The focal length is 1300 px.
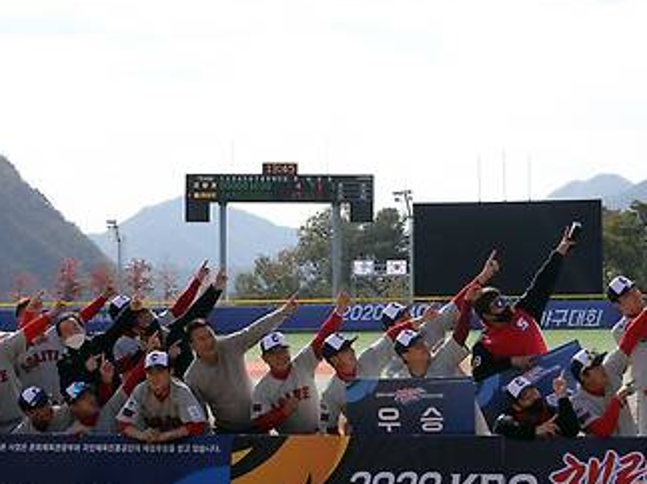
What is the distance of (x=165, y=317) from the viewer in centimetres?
1503

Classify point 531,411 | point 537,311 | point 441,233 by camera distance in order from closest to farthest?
point 531,411, point 537,311, point 441,233

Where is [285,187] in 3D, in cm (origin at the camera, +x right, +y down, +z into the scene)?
(-151, -219, 5181)

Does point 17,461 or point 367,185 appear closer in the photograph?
point 17,461

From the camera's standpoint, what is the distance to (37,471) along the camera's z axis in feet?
36.8

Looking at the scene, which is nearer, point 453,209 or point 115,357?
point 115,357

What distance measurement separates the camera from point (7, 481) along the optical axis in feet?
37.0

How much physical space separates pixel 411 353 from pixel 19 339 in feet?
11.7

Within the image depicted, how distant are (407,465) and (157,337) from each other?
3.11 meters

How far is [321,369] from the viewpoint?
30.4m

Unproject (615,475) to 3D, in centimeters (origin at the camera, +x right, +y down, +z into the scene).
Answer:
(238, 190, 1046)

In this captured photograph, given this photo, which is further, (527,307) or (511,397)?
(527,307)

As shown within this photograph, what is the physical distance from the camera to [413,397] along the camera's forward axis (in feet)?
36.1

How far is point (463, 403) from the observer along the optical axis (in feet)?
36.0

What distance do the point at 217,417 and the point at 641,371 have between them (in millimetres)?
3791

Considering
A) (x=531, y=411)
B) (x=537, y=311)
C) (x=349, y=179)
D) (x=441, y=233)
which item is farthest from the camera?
(x=349, y=179)

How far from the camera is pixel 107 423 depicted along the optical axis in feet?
38.6

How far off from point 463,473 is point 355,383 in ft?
4.15

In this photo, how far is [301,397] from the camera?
38.1 feet

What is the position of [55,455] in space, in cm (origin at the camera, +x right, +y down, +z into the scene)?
(-231, 184, 1118)

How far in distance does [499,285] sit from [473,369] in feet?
102

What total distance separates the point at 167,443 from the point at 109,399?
1.58 metres

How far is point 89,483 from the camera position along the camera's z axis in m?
11.1
